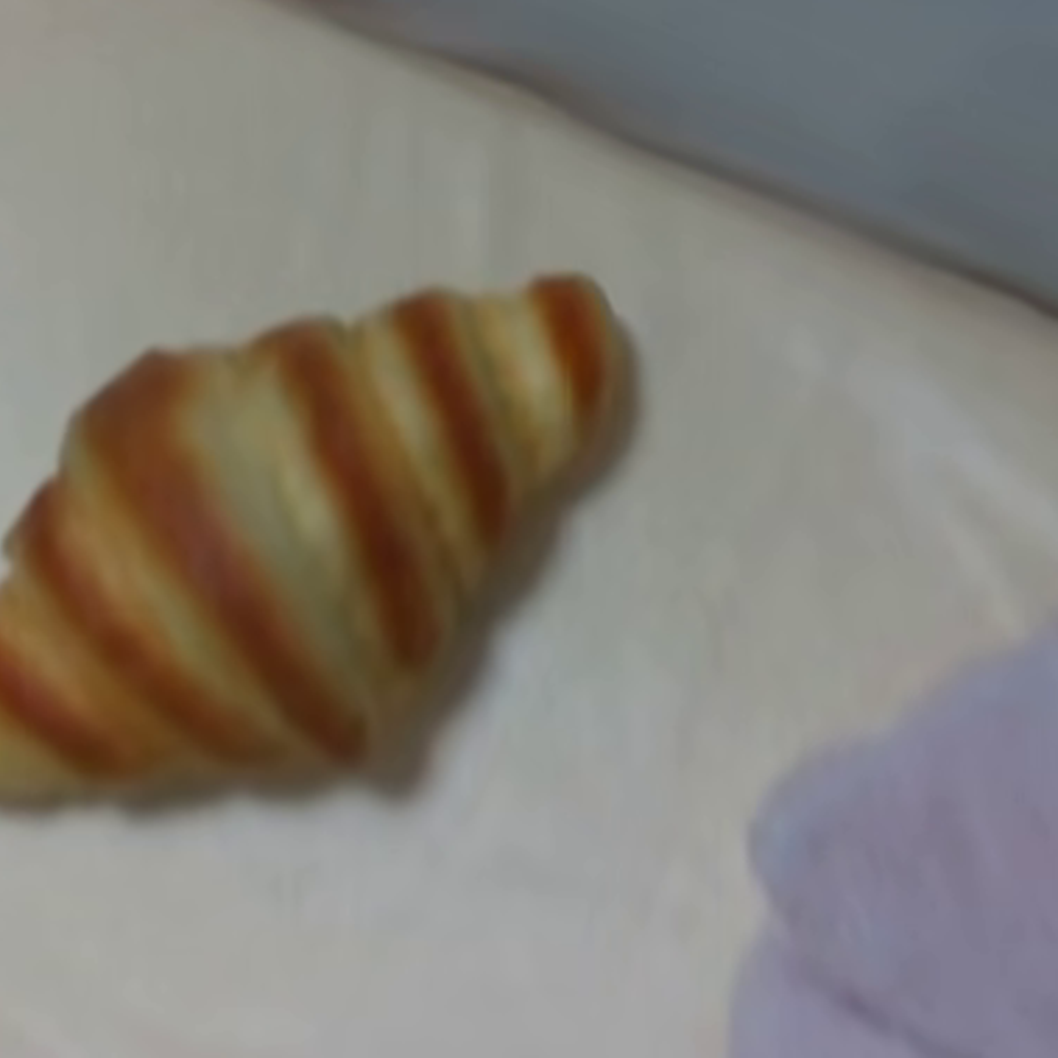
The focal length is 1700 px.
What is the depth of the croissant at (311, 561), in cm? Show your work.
Physical size ≈ 8.3 cm
Endpoints: (84, 405), (447, 655)
Apparent size = √((447 - 84)² + (655 - 405)²) = 441 px
Depth = focal length × physical size / apparent size = 1700 × 8.3 / 441 = 32.0 cm
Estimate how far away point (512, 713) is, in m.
0.331
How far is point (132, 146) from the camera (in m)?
0.369
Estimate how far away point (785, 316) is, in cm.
35.3
